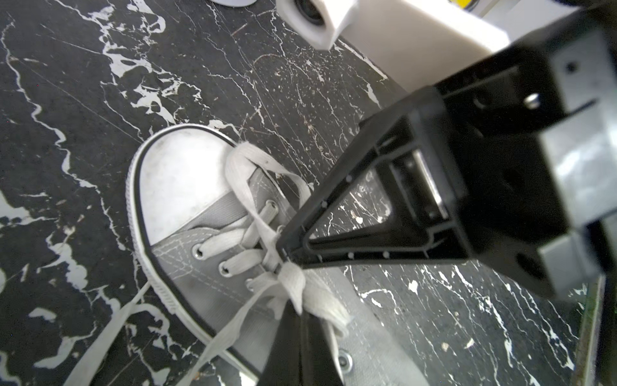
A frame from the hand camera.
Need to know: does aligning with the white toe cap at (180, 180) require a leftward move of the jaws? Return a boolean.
true
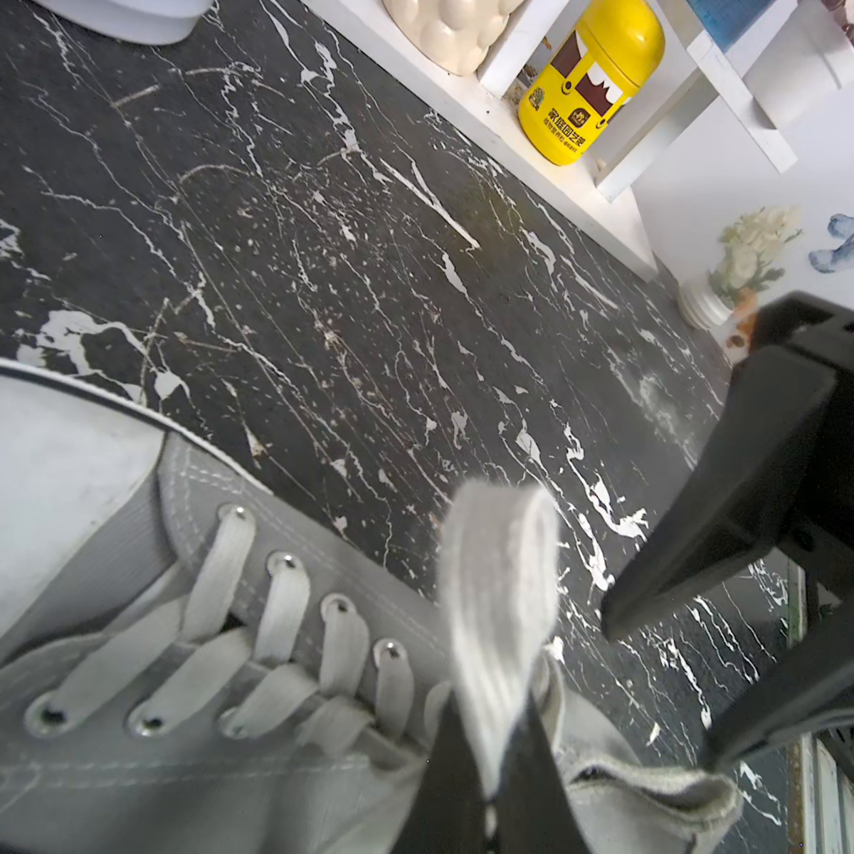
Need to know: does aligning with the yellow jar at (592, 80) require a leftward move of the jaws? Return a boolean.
false
